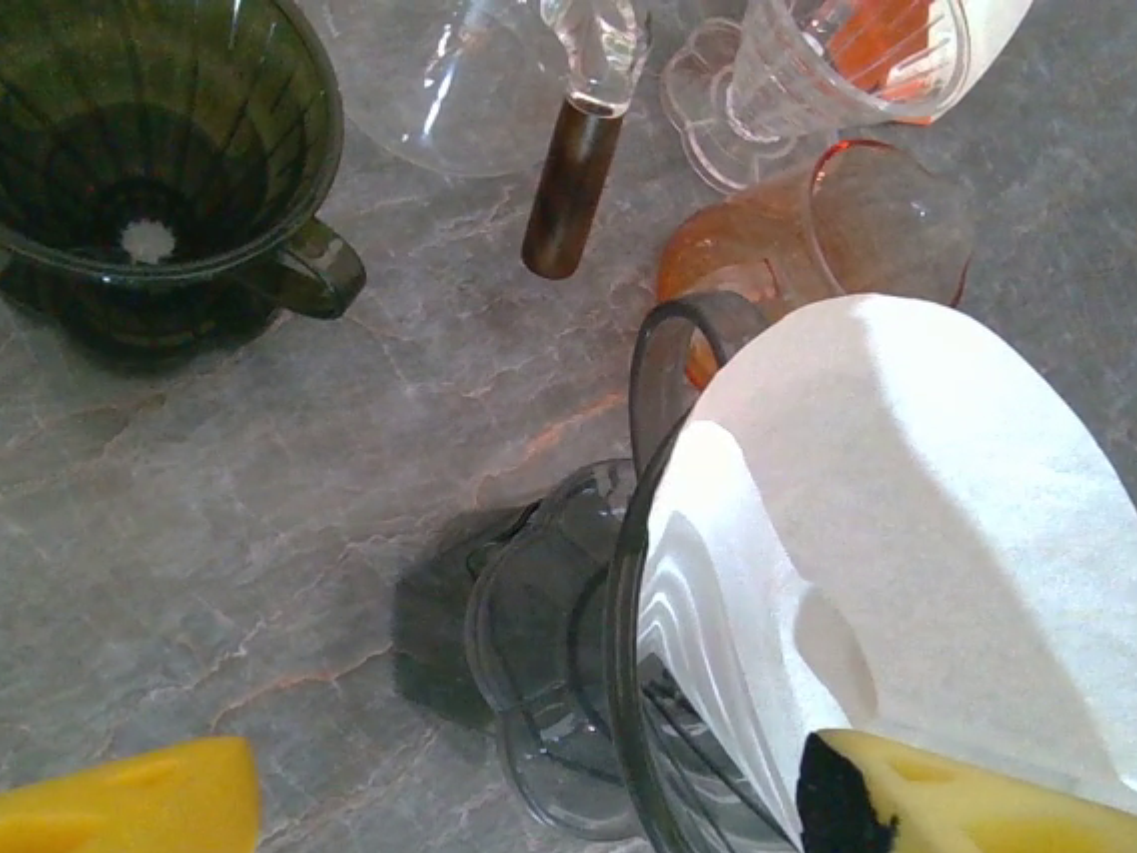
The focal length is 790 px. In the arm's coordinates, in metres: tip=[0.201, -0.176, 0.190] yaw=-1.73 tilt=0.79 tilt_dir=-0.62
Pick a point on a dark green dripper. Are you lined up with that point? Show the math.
Dark green dripper: pixel (107, 141)
Where the gripper would land if lowered vertically: (306, 713)
Error right in the image: about -0.074 m
Error up in the image: about 0.173 m
Image right, in the arm's axes = (cos(yaw), sin(yaw)) = (cos(-1.73), sin(-1.73)) = (-0.159, -0.987)
Image up, in the arm's axes = (-sin(yaw), cos(yaw)) = (0.987, -0.159)
Move = error right * image right + error up * image up = -0.074 * (-0.159, -0.987) + 0.173 * (0.987, -0.159) = (0.183, 0.046) m
Target = tip + move = (0.201, -0.176) + (0.183, 0.046) = (0.384, -0.130) m
Length of the move = sqrt(0.183^2 + 0.046^2) = 0.189 m
Lined up (within 0.02 m)? 0.189 >= 0.02, so no
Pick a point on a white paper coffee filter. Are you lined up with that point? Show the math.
White paper coffee filter: pixel (927, 541)
Where the gripper would land if lowered vertically: (306, 713)
Error right in the image: about 0.091 m
Error up in the image: about 0.036 m
Image right, in the arm's axes = (cos(yaw), sin(yaw)) = (cos(-1.73), sin(-1.73)) = (-0.159, -0.987)
Image up, in the arm's axes = (-sin(yaw), cos(yaw)) = (0.987, -0.159)
Move = error right * image right + error up * image up = 0.091 * (-0.159, -0.987) + 0.036 * (0.987, -0.159) = (0.021, -0.096) m
Target = tip + move = (0.201, -0.176) + (0.021, -0.096) = (0.222, -0.272) m
Length of the move = sqrt(0.021^2 + (-0.096)^2) = 0.098 m
Lined up (within 0.02 m)? 0.098 >= 0.02, so no
